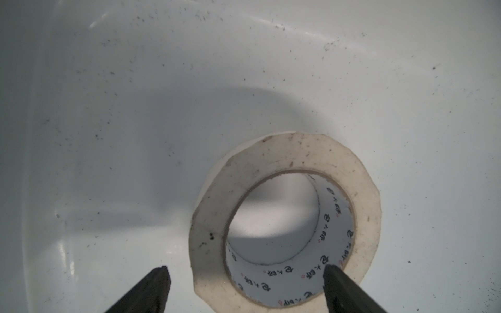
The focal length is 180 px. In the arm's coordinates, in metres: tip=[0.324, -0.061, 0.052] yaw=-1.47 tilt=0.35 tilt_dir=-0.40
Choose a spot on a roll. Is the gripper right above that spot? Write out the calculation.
Roll: at (237, 285)
Where the gripper would land: (240, 227)
Error right in the image ≈ -0.007 m
Error up in the image ≈ -0.009 m
Image right, in the arm's axes = (cos(yaw), sin(yaw)) = (cos(-1.47), sin(-1.47)) = (0.101, -0.995)
Image up, in the arm's axes = (-sin(yaw), cos(yaw)) = (0.995, 0.101)
Move = error right × image right + error up × image up = -0.007 × (0.101, -0.995) + (-0.009) × (0.995, 0.101) = (-0.010, 0.006) m
New position = tip + move = (0.324, -0.061) + (-0.010, 0.006) = (0.314, -0.055) m
Length of the move = √((-0.010)² + 0.006²) = 0.012 m
Lined up (within 0.02 m)? 0.012 < 0.02, so yes
